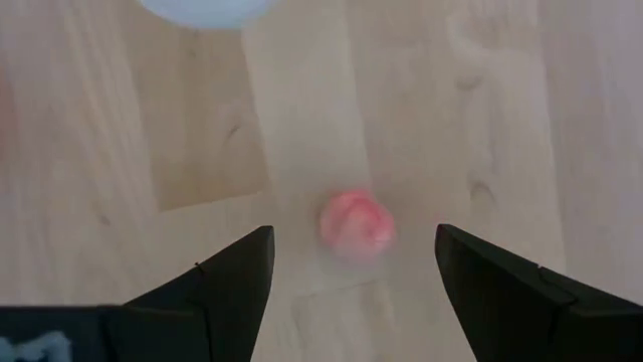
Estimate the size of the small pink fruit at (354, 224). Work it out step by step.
Actual span ~ 3.1 cm
Edge pixels: (330, 200), (381, 251)
Span in pixels = sqrt((381 - 330)**2 + (251 - 200)**2) = 72 px
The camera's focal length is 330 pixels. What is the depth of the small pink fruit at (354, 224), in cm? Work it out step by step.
Distance = focal length * actual span / span in pixels = 330 * 3.1 / 72 = 14.2 cm
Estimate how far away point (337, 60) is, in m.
0.15
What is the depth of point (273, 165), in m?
0.14
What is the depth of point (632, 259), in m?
0.17
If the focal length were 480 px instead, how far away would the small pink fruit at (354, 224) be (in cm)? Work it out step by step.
Distance = focal length * actual span / span in pixels = 480 * 3.1 / 72 = 20.7 cm
